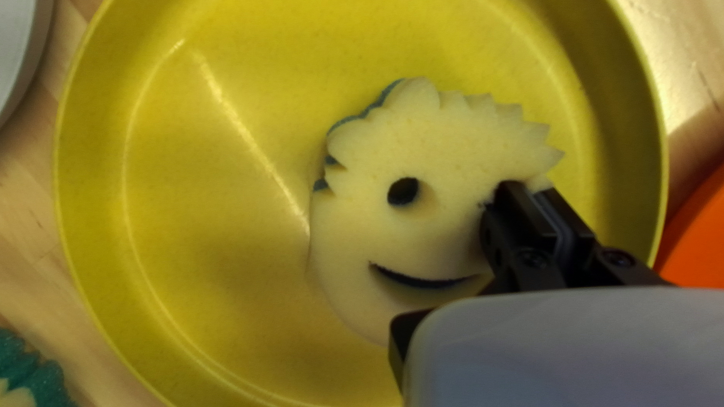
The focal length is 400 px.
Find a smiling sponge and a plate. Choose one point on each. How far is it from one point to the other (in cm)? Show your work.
Smiling sponge: at (423, 154), depth: about 14.4 cm
Plate: at (215, 84), depth: about 17.3 cm
Offset in the image plane: about 9.2 cm
Depth offset = 17.3 - 14.4 = 2.9 cm
Total distance = sqrt(offset in the image plane^2 + depth offset^2) = sqrt(9.2^2 + 2.9^2) = 9.6 cm
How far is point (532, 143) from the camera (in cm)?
14.1
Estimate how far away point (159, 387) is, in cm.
19.4
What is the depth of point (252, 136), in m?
0.179
